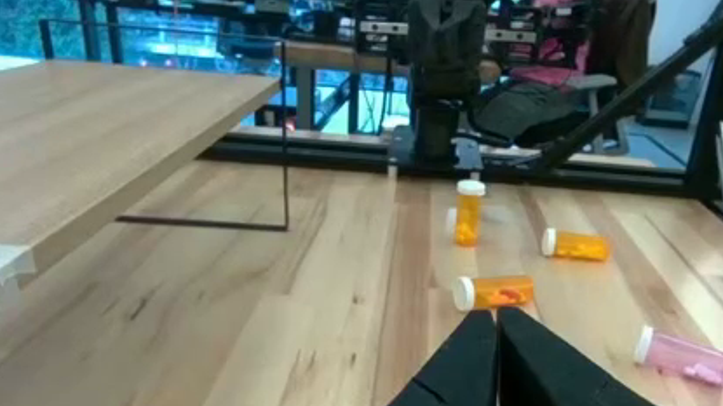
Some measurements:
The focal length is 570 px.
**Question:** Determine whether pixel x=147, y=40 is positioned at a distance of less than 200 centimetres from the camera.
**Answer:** No

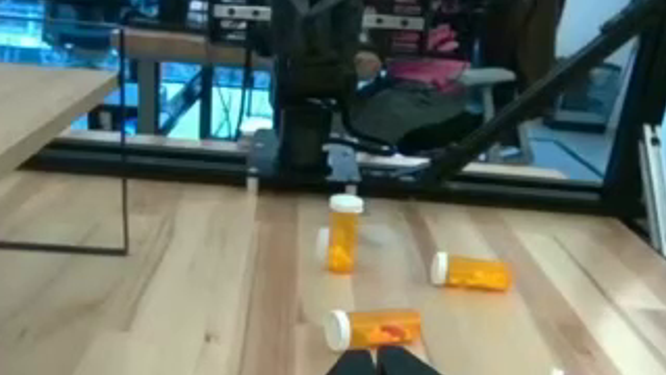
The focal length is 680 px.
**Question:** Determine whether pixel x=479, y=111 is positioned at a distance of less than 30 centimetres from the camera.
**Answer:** No

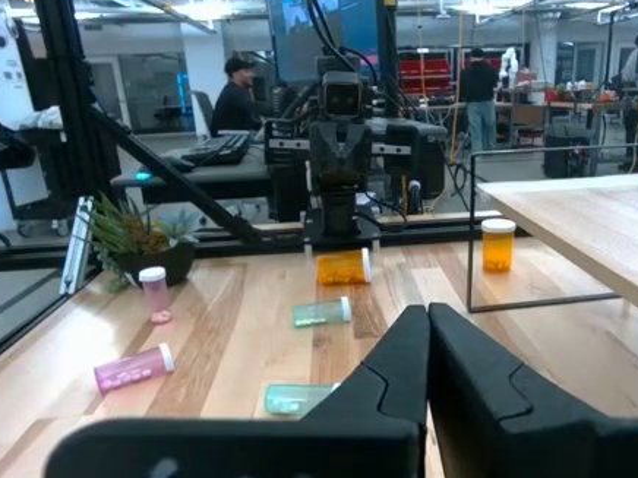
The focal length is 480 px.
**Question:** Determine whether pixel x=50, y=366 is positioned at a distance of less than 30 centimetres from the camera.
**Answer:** No

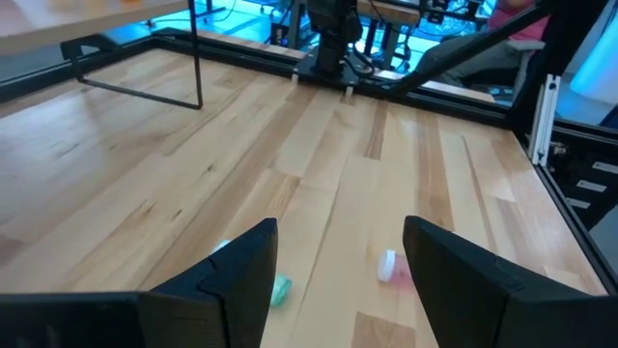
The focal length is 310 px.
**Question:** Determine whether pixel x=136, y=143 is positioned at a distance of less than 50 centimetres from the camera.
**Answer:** Yes

